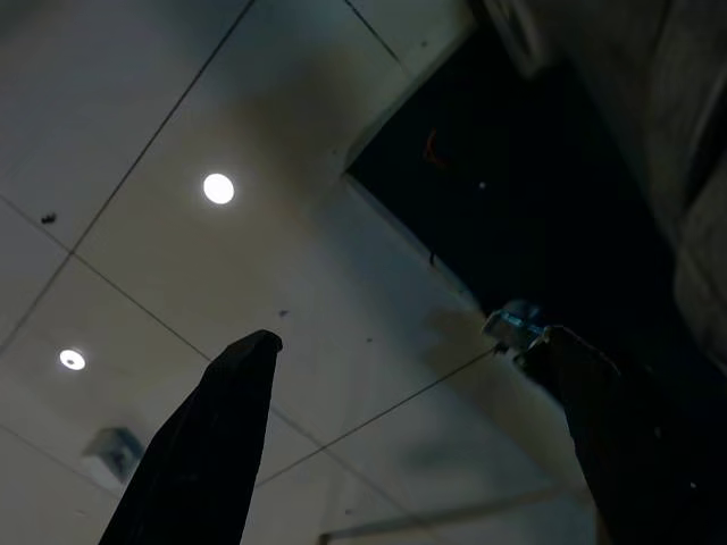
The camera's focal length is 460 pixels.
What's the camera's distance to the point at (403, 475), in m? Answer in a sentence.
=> Its depth is about 0.91 m.
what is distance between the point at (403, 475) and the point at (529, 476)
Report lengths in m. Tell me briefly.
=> Best guess: 0.24 m.
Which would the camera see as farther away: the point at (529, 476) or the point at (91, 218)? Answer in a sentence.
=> The more distant is the point at (529, 476).
